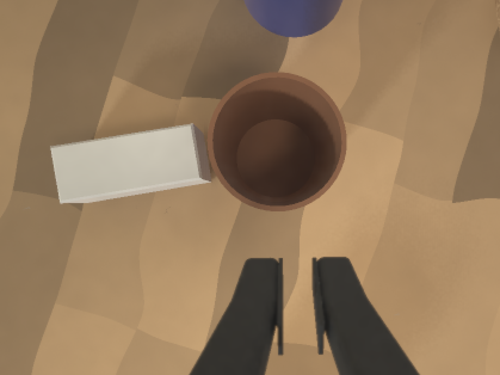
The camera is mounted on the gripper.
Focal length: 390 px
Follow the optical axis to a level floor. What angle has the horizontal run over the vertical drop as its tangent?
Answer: 4 deg.
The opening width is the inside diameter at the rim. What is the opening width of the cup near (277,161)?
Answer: 2.4 in.
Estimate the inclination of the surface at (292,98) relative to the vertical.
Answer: 3 deg.
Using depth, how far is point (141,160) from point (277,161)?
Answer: 3.4 in.
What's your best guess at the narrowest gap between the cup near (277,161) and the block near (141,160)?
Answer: 0.6 in.
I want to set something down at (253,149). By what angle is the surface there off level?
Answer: 0 deg.
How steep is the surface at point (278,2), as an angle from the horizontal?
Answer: 90 deg.
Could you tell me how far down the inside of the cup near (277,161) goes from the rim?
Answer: 3.0 in.
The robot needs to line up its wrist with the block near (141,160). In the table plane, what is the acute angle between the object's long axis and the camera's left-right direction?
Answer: 10 deg.
